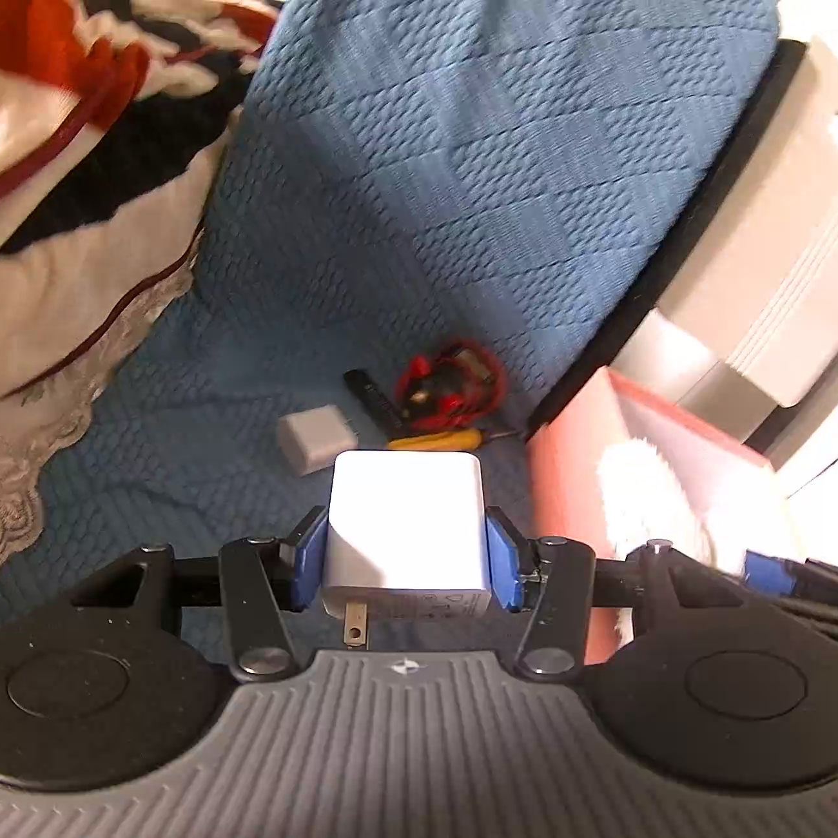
Relative to the camera, the white cube-shaped plastic wall charger seen at (407, 542) sits at a depth of 5 inches.
From where the picture was taken, the blue quilted seat cushion seen at (435, 170) is about 13 inches away.
The distance of the white cube-shaped plastic wall charger seen at (407, 542) from the blue quilted seat cushion seen at (435, 170) is about 12 inches.
